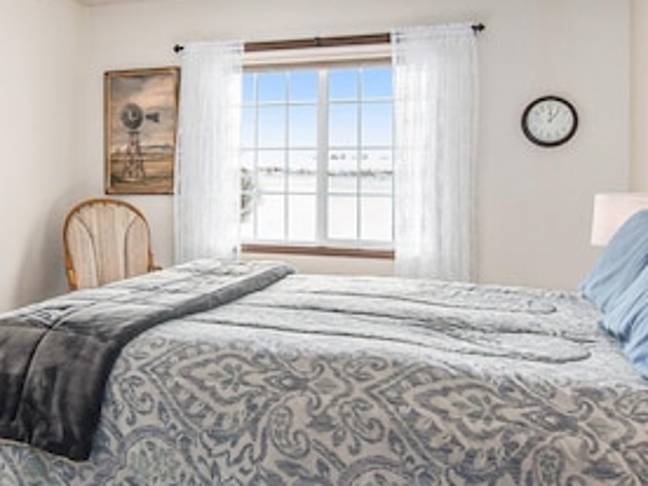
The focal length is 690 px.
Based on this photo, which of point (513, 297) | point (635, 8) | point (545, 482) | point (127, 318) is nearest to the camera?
point (545, 482)

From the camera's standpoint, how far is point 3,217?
4250 millimetres

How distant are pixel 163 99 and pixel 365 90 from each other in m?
1.43

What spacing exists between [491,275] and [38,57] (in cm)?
330

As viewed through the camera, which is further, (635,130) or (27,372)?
(635,130)

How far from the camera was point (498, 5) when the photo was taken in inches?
167

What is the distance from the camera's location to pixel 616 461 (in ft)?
4.87

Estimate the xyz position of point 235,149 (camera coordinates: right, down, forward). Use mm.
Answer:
(-621, -652, 4648)

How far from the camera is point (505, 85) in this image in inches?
168

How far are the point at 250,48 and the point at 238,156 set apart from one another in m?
0.74

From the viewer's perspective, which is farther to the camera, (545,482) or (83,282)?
(83,282)

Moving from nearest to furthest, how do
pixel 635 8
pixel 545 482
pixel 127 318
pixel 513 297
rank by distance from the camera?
1. pixel 545 482
2. pixel 127 318
3. pixel 513 297
4. pixel 635 8

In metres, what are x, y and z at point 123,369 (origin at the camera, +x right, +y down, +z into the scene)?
(-0.52, 0.32, 1.75)

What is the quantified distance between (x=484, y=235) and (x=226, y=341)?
2.85 m

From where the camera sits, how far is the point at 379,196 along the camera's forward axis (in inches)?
184

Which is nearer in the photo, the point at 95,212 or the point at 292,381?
the point at 292,381

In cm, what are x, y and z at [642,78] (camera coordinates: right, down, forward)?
(168, -90, 388)

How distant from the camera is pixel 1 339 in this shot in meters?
1.83

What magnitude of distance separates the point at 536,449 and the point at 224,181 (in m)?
3.46

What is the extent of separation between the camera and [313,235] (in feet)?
15.7

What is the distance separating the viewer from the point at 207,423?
168 cm

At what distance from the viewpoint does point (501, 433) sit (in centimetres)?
153

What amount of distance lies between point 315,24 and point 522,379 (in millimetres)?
3422
